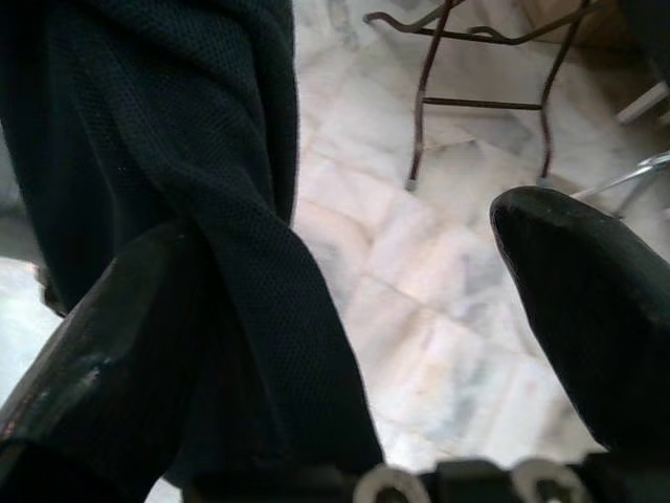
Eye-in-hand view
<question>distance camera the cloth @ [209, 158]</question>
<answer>3.2 inches</answer>
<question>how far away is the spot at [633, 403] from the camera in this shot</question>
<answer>2.4 inches</answer>
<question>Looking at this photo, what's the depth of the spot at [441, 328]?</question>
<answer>39.1 inches</answer>
